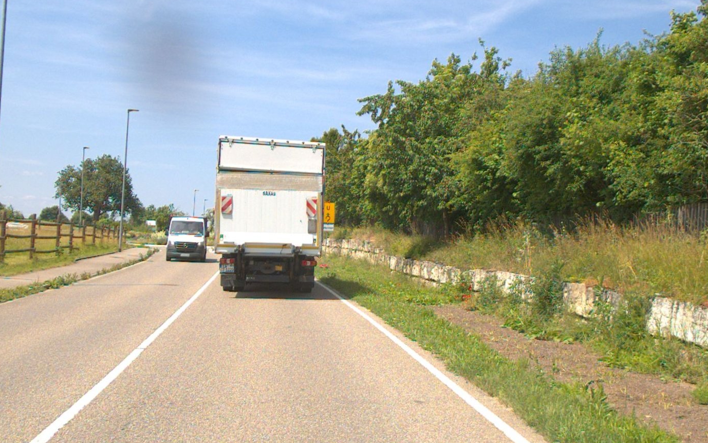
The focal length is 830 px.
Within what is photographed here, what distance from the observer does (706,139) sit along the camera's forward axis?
1523 centimetres

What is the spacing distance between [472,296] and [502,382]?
11.2 meters

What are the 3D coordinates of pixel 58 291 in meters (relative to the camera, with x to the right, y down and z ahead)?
(-7.20, 1.63, 19.92)

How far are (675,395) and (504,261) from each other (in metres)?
11.3

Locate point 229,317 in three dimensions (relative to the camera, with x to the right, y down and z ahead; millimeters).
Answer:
(-2292, 1693, 15198)

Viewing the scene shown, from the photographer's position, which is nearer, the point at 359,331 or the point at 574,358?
the point at 574,358

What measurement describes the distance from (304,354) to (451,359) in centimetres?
190

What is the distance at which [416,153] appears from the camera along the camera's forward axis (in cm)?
2960

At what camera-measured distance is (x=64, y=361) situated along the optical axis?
955cm

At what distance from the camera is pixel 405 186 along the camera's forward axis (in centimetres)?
2791

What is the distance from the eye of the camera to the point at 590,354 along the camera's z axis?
12.2 metres

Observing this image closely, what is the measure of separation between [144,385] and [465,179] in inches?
684

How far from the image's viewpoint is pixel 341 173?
5048cm

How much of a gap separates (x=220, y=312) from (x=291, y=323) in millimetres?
2282

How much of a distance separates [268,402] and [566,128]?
1284 cm

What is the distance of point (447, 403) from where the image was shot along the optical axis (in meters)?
7.69

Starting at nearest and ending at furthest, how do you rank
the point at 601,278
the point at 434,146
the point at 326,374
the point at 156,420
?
1. the point at 156,420
2. the point at 326,374
3. the point at 601,278
4. the point at 434,146

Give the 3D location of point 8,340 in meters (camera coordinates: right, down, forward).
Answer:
(-4.73, 1.55, 11.18)

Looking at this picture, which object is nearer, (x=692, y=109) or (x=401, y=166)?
(x=692, y=109)

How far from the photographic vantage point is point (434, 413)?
724cm

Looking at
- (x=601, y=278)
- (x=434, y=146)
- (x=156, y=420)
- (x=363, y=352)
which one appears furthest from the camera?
(x=434, y=146)

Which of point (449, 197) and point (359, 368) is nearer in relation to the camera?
point (359, 368)

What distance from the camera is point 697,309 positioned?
411 inches
